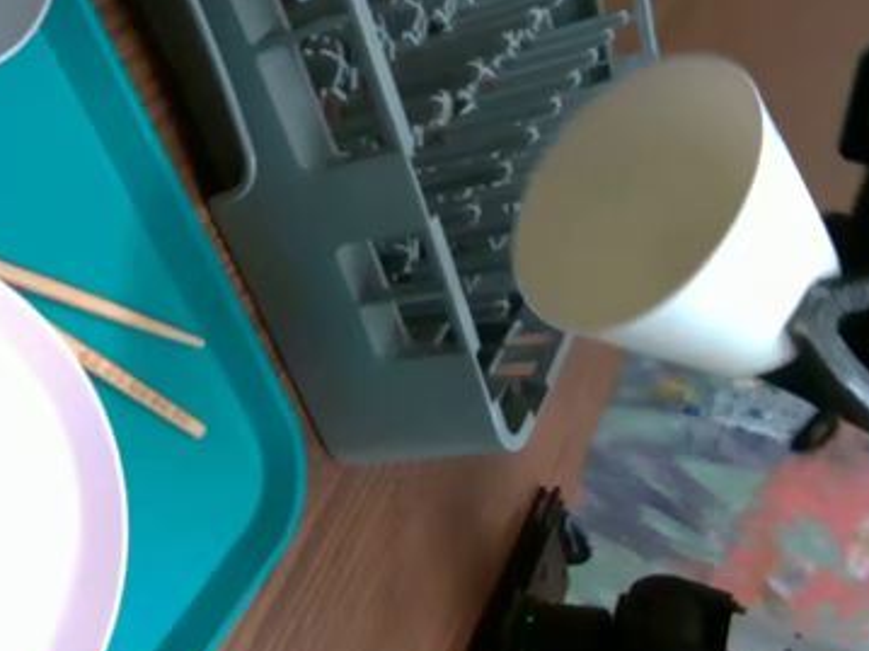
open gripper how much for the cup at (x=671, y=240)? Tell me briefly. -> The cup at (x=671, y=240): about 9.1 centimeters.
Along the viewing direction, how far away is the cup at (x=671, y=240)? Tell me briefly. -> It's 20.4 centimeters away.
